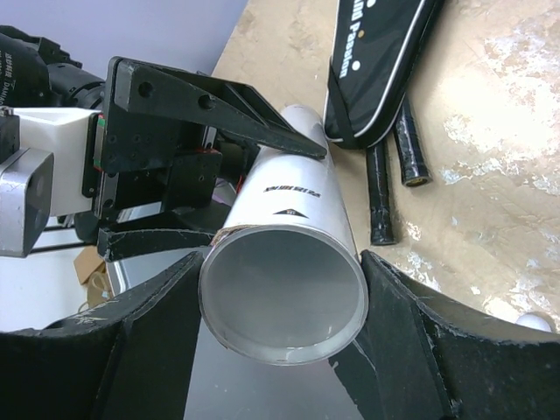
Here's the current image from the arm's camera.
Query: my fingertips and the white tube at x=284, y=289: how far apart? Report lengths in cm. Return JSON.
Result: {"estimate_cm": 1.4}
